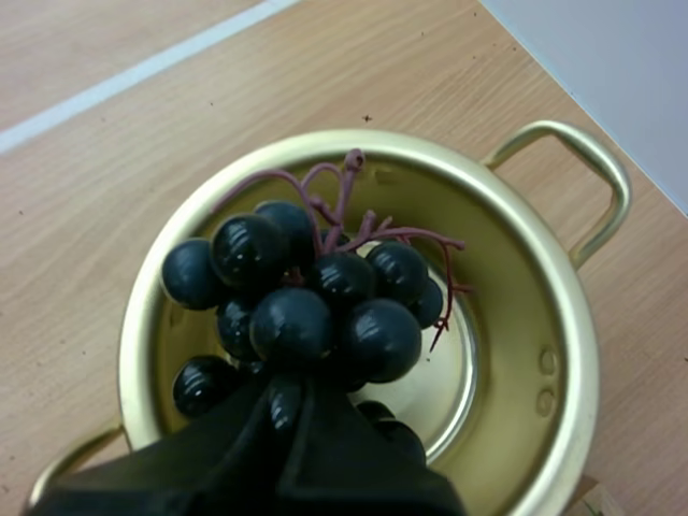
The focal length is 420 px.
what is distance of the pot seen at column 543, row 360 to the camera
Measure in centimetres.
Approx. 15.4 cm.
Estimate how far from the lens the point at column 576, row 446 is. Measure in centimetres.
Approx. 13.3 cm.
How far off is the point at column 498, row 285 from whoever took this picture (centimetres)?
Approx. 17.6 cm.
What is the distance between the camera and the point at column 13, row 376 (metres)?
Approx. 0.203 m.
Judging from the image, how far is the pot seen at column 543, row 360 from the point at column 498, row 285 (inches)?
Approx. 1.4 in.
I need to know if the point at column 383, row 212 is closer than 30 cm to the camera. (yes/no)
Yes.
